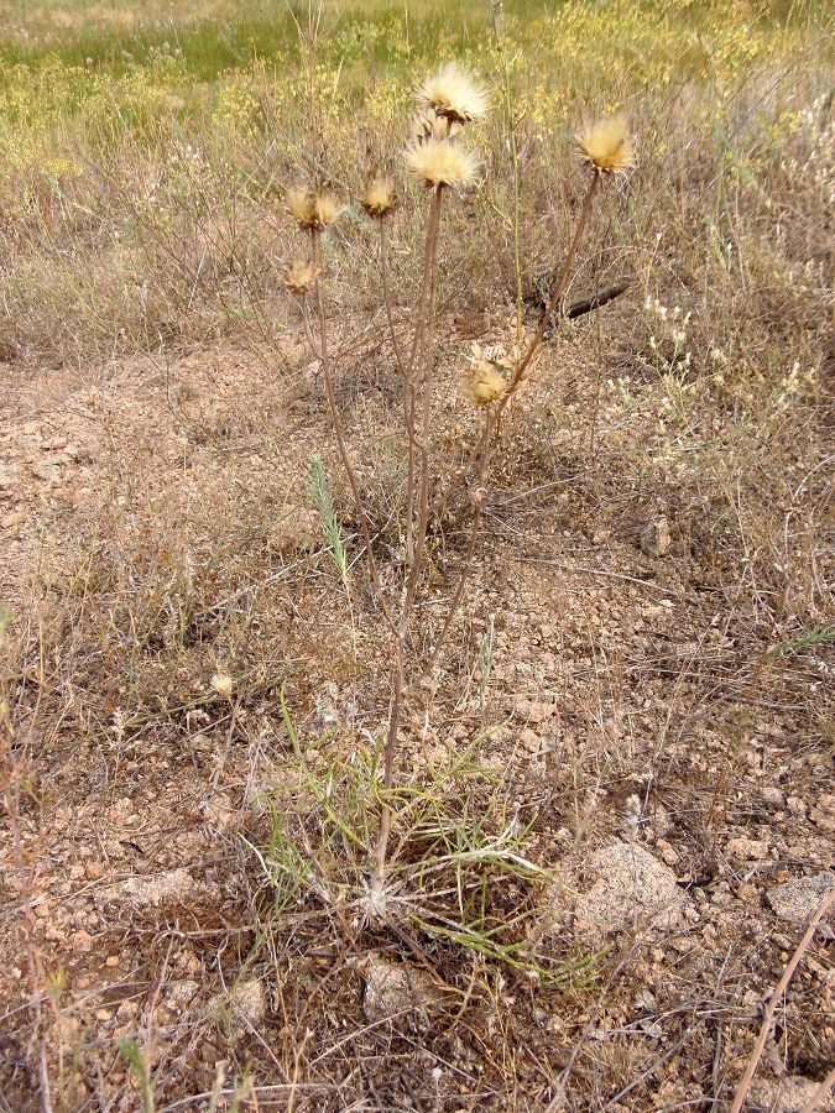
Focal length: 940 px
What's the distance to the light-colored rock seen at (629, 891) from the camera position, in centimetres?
62.1 centimetres.
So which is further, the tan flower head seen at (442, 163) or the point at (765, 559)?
The point at (765, 559).
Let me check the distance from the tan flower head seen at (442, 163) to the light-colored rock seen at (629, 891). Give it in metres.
0.462 metres.
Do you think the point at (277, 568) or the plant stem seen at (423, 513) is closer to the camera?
The plant stem seen at (423, 513).
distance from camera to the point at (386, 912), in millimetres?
610 millimetres.
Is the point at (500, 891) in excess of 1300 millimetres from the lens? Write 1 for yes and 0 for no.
0
